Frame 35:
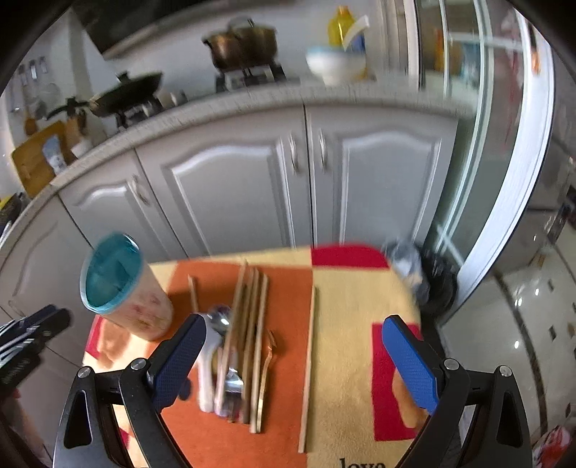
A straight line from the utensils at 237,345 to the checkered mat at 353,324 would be 16 cm long.
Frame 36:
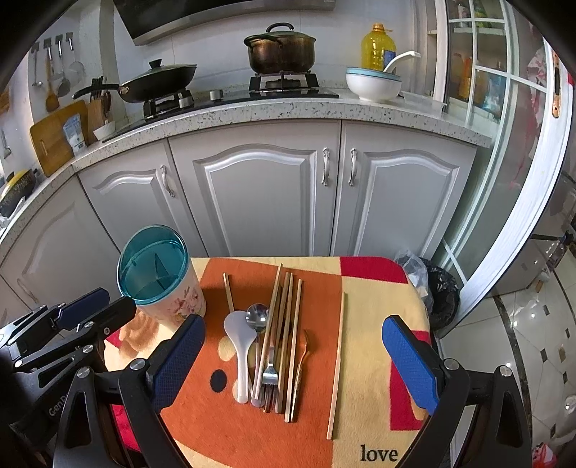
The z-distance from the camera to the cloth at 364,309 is 34 cm.
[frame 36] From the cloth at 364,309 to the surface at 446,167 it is 51 cm.
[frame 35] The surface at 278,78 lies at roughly 57 cm from the camera.
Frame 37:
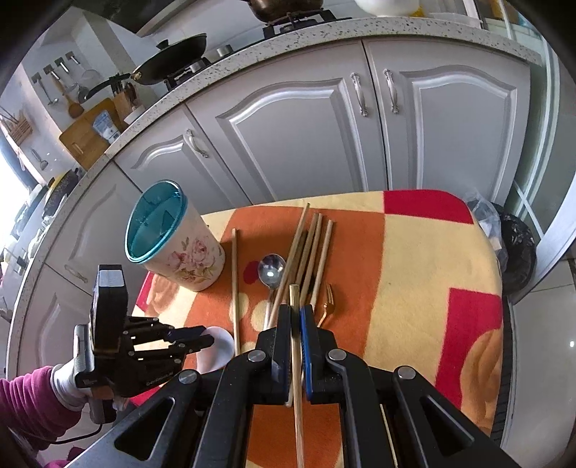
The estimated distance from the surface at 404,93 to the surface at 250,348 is 54 cm.
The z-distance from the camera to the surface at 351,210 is 30 cm.
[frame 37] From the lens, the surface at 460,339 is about 16 cm away.
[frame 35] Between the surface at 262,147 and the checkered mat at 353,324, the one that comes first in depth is the checkered mat at 353,324.
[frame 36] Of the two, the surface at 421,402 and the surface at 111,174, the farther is the surface at 111,174.
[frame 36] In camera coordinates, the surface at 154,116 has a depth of 55 cm.
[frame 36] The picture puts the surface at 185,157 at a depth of 50 cm.
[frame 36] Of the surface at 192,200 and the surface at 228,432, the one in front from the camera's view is the surface at 228,432.
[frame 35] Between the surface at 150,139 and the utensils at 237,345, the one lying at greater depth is the surface at 150,139.
